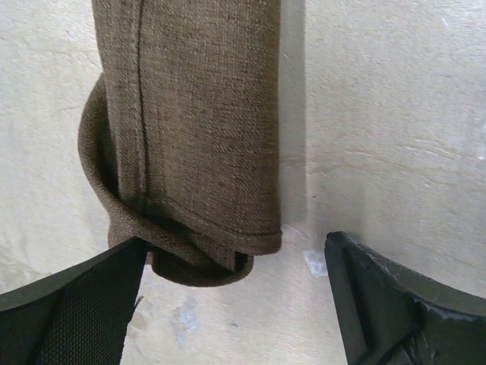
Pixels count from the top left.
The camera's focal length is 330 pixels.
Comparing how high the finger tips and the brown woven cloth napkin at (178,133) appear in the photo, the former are lower.
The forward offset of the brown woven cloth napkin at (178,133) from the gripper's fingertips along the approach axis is 0.7 inches.
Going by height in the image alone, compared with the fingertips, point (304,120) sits higher.
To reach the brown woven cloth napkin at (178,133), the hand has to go left.
